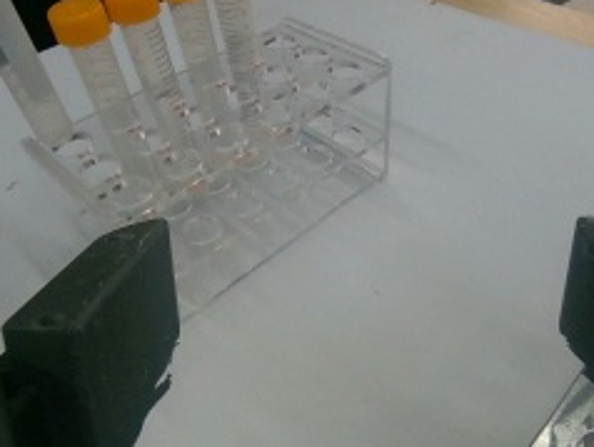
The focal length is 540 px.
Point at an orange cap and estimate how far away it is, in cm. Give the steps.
Pixel: (76, 13)
Opposite edges: (52, 30), (104, 12)
Apparent size = sqrt((104 - 52)**2 + (30 - 12)**2) = 55 px
Real size ~ 2.0 cm
Depth = focal length * real size / apparent size = 540 * 2.0 / 55 = 19.6 cm
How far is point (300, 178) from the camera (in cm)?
28.2
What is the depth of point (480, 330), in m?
0.243
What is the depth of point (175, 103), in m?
0.252
